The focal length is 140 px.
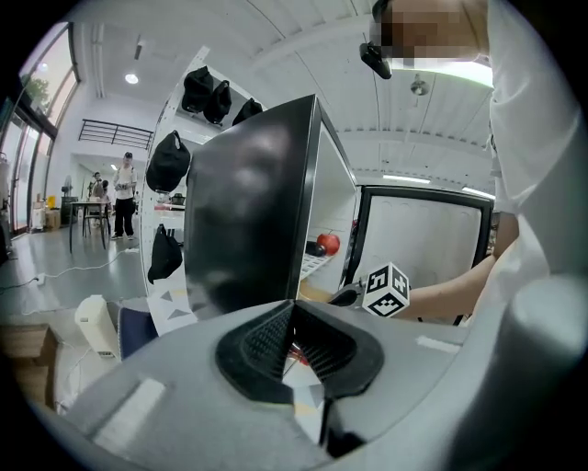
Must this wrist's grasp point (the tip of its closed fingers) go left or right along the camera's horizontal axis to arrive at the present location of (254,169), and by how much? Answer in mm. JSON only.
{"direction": "left", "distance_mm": 57}

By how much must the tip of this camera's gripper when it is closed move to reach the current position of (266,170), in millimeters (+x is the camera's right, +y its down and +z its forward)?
(-39, -127, 43)

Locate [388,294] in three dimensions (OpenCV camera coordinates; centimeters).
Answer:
(16.1, 10.4, 19.9)

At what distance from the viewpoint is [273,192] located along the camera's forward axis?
0.149m

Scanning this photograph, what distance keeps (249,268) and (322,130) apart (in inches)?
7.90

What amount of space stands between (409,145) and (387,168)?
1507 millimetres

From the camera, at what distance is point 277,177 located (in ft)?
0.475

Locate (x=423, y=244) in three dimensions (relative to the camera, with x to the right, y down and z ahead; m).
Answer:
(0.380, 0.031, 0.320)

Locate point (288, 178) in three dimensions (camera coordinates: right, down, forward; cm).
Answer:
(-0.6, -5.7, 13.9)

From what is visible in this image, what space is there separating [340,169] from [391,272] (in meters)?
0.233

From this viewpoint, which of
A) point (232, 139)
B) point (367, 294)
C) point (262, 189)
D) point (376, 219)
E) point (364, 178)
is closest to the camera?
point (262, 189)

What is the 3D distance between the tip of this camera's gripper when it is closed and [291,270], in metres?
0.038

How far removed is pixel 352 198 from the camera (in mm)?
461

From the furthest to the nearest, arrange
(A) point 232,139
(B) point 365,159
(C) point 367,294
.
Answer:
(B) point 365,159 → (C) point 367,294 → (A) point 232,139

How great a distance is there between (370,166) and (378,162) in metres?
0.410

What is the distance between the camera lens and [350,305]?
28.5cm

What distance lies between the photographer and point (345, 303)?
0.306 m

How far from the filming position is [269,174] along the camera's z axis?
151 millimetres

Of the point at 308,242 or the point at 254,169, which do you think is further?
the point at 308,242

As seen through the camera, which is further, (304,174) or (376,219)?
(376,219)

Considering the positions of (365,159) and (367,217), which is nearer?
(367,217)

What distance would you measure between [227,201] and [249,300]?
0.483ft

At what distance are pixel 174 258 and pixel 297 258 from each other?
2.129 ft

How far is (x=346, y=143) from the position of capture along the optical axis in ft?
9.265

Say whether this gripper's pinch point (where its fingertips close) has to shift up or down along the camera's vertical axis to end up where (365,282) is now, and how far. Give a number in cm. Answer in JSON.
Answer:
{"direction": "down", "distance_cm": 5.2}

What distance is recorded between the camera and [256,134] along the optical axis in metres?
0.161

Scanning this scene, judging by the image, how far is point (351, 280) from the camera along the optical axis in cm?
46.1
